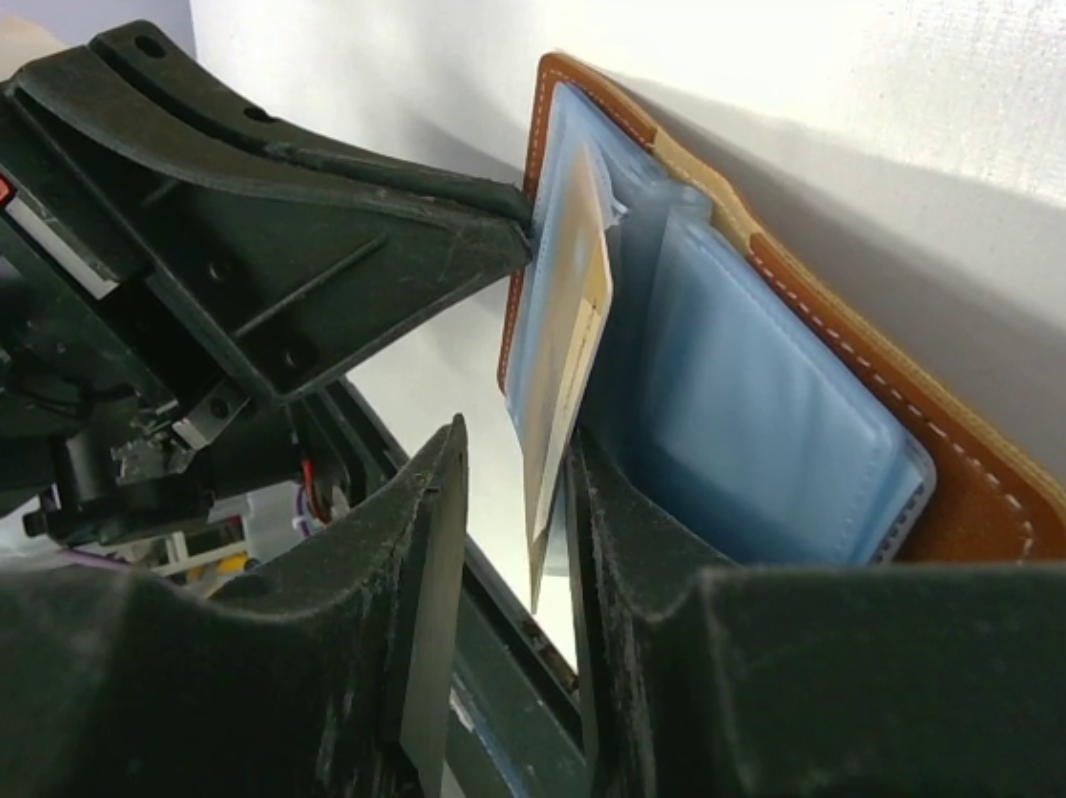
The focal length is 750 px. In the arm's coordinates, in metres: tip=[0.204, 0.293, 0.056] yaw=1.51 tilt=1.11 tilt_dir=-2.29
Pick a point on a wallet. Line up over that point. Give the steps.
Wallet: at (860, 420)
Where the gripper would land: (555, 432)
Gap right in the image ≈ 0.066 m
Gap up in the image ≈ 0.024 m
Image right, in the arm's axes = (cos(yaw), sin(yaw)) = (cos(1.51), sin(1.51)) = (0.061, 0.998)
Image up, in the arm's axes = (-sin(yaw), cos(yaw)) = (-0.998, 0.061)
Move = gap right × image right + gap up × image up = 0.066 × (0.061, 0.998) + 0.024 × (-0.998, 0.061) = (-0.020, 0.067) m
New position = tip + move = (0.204, 0.293) + (-0.020, 0.067) = (0.184, 0.360) m
Distance to move = √((-0.020)² + 0.067²) = 0.070 m
Lined up before moving (within 0.02 m)? 0.070 ≥ 0.02, so no
